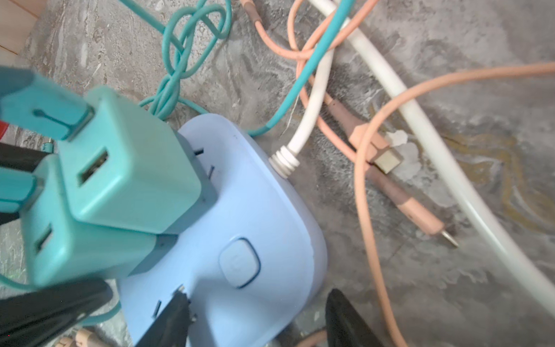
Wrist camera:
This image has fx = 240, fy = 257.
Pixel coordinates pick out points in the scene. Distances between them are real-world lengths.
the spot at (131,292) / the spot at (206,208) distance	57mm
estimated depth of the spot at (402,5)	120mm
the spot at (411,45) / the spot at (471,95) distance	33mm
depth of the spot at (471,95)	103mm
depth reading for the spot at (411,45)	115mm
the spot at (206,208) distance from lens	97mm
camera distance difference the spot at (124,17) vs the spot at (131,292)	108mm
